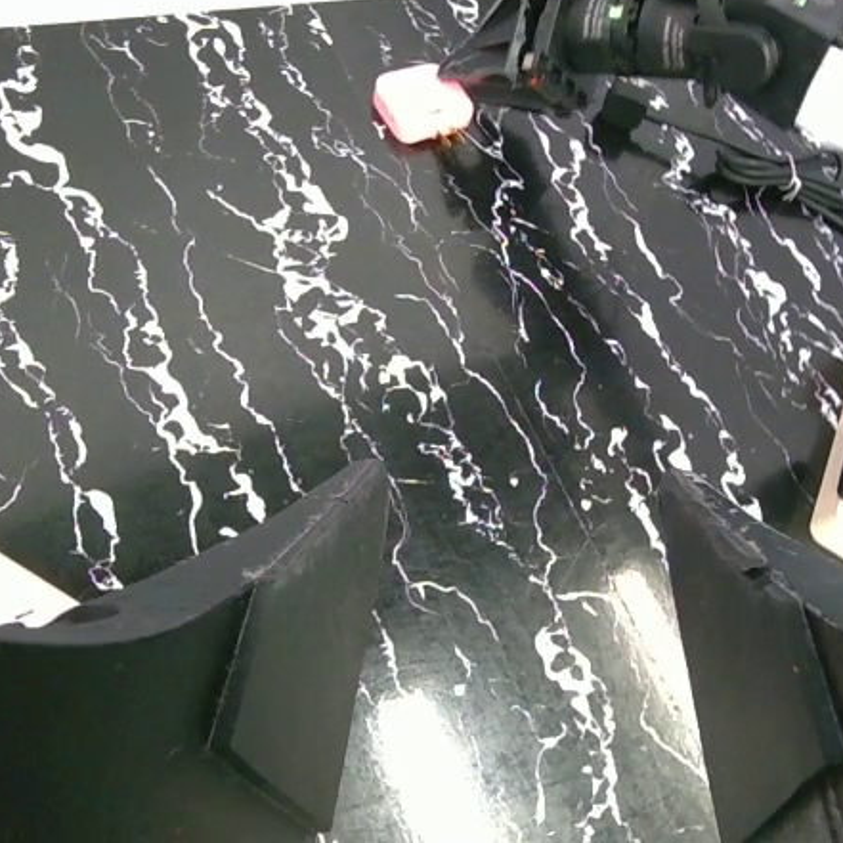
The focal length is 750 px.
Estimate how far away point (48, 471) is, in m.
0.383
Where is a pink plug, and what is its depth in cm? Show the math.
Pixel: (423, 108)
Opposite edges: (379, 113), (465, 92)
Size in the image = √((465 − 379)² + (113 − 92)²) = 89 px
Physical size ≈ 6.8 cm
Depth = focal length × physical size ÷ size in the image = 750 × 6.8 ÷ 89 = 57.3 cm
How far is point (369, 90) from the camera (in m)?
0.563
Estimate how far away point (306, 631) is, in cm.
9.9
